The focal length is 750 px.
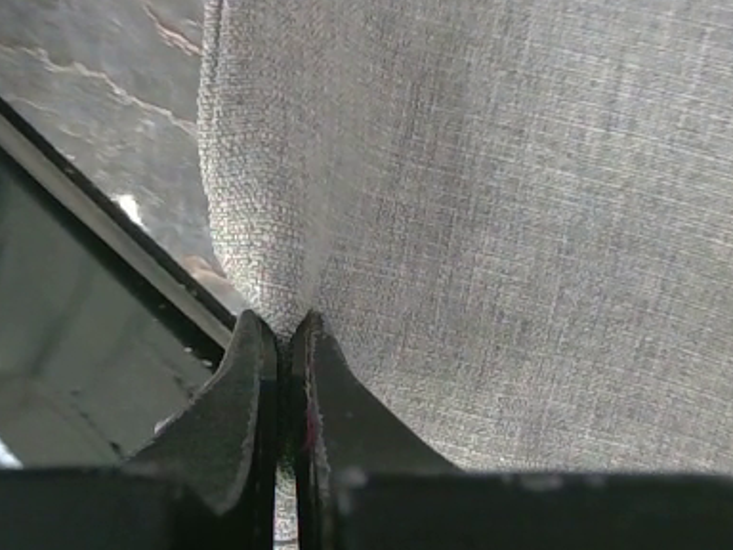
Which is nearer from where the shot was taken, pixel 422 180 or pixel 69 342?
pixel 422 180

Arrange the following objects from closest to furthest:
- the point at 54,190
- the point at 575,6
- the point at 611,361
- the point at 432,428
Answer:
1. the point at 575,6
2. the point at 611,361
3. the point at 432,428
4. the point at 54,190

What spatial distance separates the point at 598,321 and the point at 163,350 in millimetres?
147

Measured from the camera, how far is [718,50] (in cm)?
15.8

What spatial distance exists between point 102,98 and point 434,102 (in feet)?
0.40

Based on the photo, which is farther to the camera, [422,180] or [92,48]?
[92,48]

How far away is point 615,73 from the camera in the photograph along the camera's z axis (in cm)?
16.8

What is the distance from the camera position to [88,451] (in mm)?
291

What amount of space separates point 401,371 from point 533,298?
4.4 centimetres

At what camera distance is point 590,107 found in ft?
0.56

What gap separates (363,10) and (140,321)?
144 mm

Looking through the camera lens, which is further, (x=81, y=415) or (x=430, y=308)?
(x=81, y=415)

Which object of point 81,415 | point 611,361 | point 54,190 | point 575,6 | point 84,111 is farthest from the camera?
point 81,415

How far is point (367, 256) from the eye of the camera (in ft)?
0.66

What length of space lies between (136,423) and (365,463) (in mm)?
216

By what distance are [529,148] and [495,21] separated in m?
0.03

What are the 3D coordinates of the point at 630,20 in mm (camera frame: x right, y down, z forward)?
(57, -55, 163)

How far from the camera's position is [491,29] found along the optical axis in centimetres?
17.3

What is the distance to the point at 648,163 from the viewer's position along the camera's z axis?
0.561 ft

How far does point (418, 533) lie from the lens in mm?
34

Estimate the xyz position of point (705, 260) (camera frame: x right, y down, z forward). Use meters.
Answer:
(0.075, -0.003, 0.172)

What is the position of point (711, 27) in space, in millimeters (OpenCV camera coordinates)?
(71, -51, 157)

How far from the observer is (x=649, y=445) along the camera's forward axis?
0.19 metres
